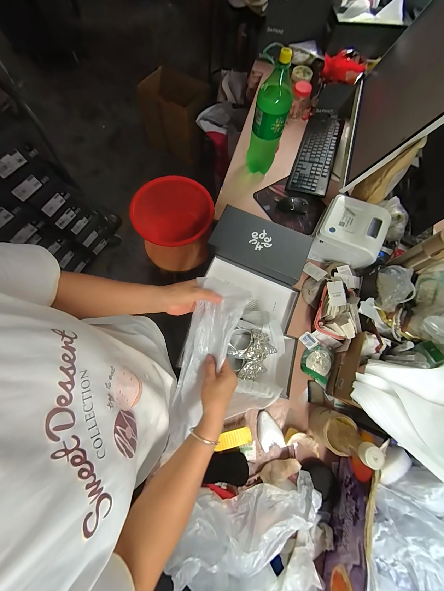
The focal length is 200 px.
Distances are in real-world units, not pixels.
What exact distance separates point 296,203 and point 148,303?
2.202 ft

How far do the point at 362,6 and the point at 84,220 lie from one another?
158.6 centimetres

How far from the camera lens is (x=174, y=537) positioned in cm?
27.1

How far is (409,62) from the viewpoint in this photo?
28.12 inches

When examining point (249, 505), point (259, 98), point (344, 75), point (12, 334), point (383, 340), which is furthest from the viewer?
point (344, 75)

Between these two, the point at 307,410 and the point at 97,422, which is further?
the point at 307,410

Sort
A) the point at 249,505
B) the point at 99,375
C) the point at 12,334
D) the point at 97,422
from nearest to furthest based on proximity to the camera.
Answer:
the point at 12,334 < the point at 97,422 < the point at 99,375 < the point at 249,505

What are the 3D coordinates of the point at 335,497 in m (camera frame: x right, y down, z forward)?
(0.280, 0.500, 0.497)

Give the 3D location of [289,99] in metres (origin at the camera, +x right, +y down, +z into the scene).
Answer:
(0.199, -0.579, 0.593)

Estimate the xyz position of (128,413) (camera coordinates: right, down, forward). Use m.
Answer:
(-0.125, 0.158, 0.270)

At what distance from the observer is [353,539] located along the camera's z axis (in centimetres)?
41.1

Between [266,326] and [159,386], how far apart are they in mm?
302

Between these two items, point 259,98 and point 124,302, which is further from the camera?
point 259,98

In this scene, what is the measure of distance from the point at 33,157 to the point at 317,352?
45.94 inches

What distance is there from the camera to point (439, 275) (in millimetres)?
541

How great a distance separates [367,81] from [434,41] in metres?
0.188

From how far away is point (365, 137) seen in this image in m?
0.900

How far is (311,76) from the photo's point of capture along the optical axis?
862 mm

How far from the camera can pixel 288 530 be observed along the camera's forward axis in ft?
1.409

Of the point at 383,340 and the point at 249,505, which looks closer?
the point at 249,505

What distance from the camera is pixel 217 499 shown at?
18.68 inches

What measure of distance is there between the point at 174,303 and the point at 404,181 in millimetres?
978

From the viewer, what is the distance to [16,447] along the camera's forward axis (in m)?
0.157
